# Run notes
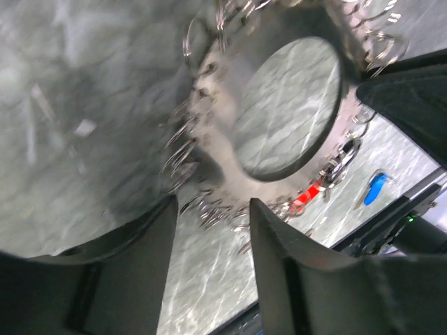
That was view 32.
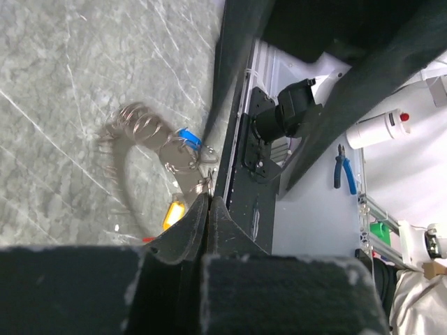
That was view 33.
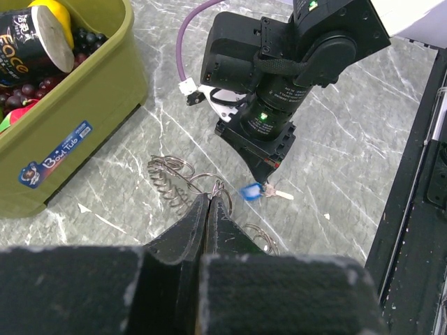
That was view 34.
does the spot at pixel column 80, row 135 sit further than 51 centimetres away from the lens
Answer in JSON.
{"value": false}
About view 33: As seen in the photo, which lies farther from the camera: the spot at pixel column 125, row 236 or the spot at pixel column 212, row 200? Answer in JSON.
{"value": "spot at pixel column 125, row 236"}
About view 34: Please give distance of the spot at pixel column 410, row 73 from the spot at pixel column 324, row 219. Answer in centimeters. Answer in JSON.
{"value_cm": 35.4}
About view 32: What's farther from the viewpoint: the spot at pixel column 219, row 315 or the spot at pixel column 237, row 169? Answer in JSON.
{"value": "spot at pixel column 219, row 315"}
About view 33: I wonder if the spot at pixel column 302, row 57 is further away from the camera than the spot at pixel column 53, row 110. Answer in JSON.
{"value": false}
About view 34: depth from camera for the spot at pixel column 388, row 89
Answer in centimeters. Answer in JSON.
{"value_cm": 50.9}
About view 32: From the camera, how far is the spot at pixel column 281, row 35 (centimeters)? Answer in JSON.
{"value_cm": 13.3}
